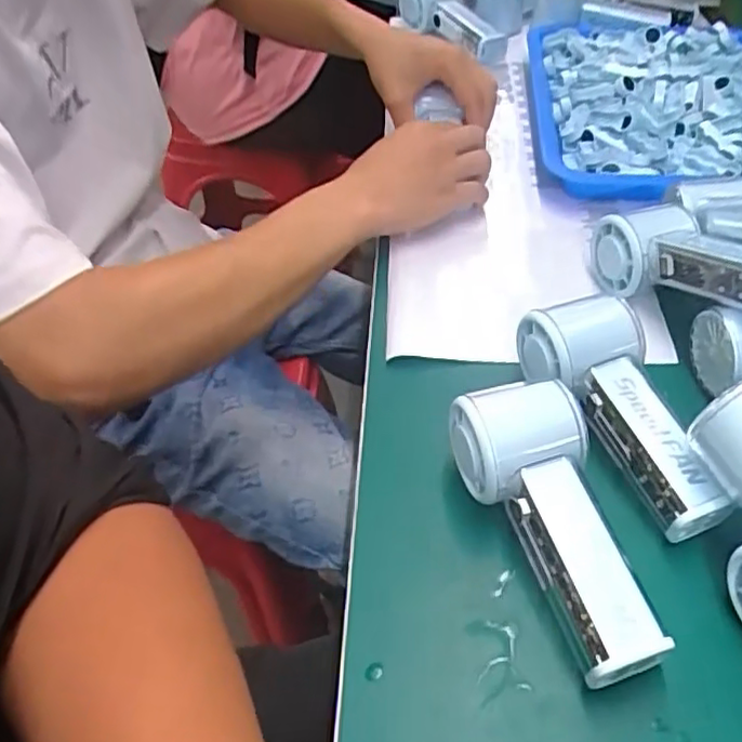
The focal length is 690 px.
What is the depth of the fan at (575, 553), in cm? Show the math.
Edges: (497, 386), (614, 684)
Real span ≈ 15.8 cm
Span in pixels = √((614 - 497)² + (684 - 386)²) = 320 px
Distance = focal length · real span / span in pixels = 690 · 15.8 / 320 = 34.1 cm
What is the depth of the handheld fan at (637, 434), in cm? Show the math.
Edges: (556, 305), (677, 543)
Real span ≈ 14.8 cm
Span in pixels = √((677 - 556)² + (543 - 305)²) = 267 px
Distance = focal length · real span / span in pixels = 690 · 14.8 / 267 = 38.2 cm
